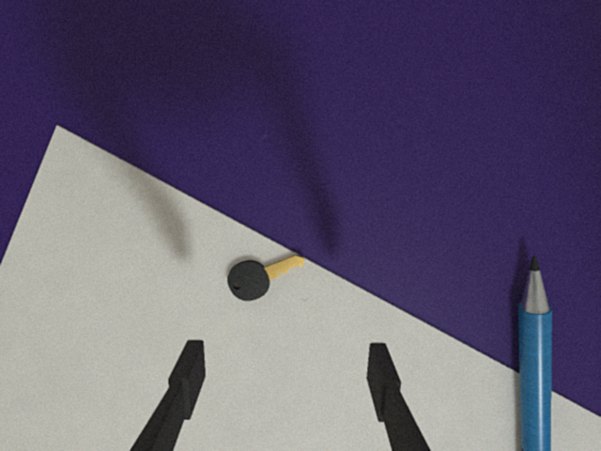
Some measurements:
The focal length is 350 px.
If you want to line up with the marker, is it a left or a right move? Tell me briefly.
Right for the marker.
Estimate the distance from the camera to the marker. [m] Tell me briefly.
Looks like 0.188 m.
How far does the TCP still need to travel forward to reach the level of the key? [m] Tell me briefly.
About 0.042 m.
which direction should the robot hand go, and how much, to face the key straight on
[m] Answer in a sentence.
Move 0.015 m to the left and 0.018 m up to align with the key.
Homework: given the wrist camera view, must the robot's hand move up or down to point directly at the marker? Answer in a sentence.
Go down.
